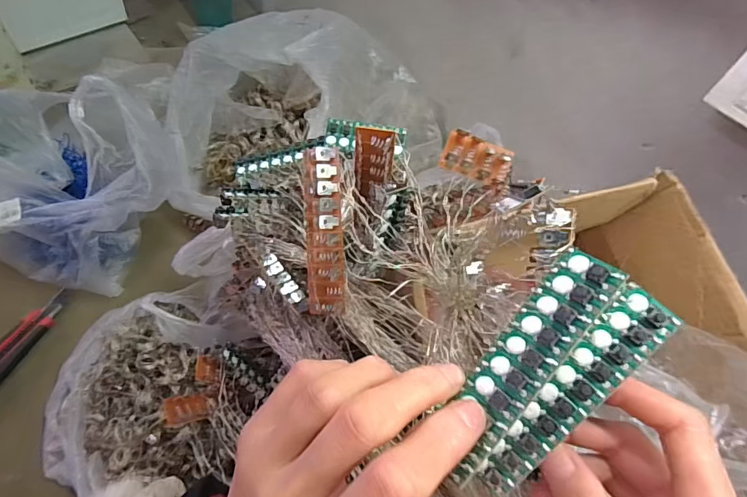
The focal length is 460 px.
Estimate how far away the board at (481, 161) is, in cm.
26.1
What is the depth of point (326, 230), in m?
0.252
